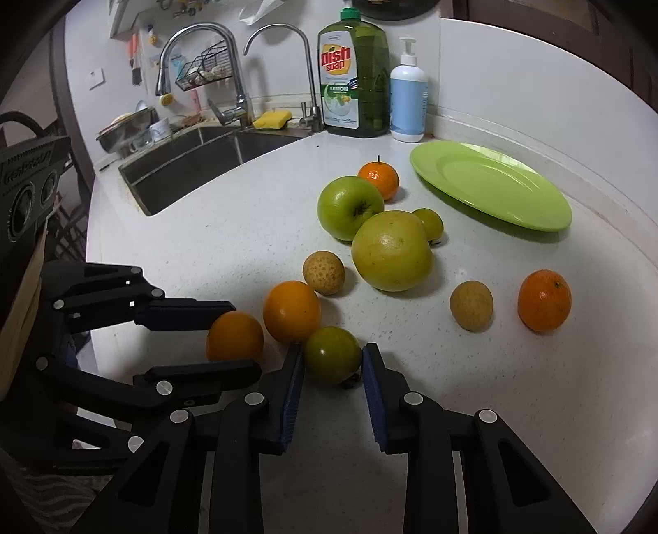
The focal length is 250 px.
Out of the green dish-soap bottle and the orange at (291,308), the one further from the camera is the green dish-soap bottle.
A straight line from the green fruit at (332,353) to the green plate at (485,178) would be 299 mm long.
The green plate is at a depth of 264 mm.
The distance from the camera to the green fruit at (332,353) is 112 mm.
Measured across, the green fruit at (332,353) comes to 27 mm.
